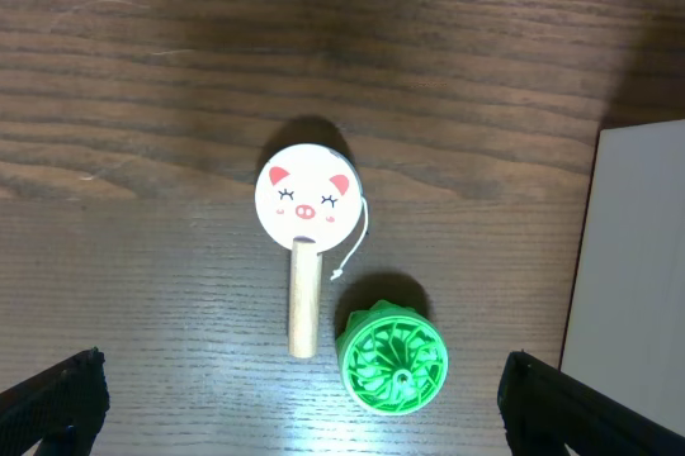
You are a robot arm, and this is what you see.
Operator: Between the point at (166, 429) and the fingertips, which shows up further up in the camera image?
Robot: the fingertips
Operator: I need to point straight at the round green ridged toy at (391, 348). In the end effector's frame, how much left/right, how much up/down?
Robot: right: 1.7 in, down: 2.4 in
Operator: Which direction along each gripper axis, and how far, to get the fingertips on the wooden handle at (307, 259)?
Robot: right: 0.2 in, down: 1.0 in, forward: 3.7 in
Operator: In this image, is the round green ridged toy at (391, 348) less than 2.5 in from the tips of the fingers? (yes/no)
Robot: no
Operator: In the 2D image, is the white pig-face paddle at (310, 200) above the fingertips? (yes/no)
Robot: yes
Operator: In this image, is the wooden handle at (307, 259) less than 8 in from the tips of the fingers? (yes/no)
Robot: yes
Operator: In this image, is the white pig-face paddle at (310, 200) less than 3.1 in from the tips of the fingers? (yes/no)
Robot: no
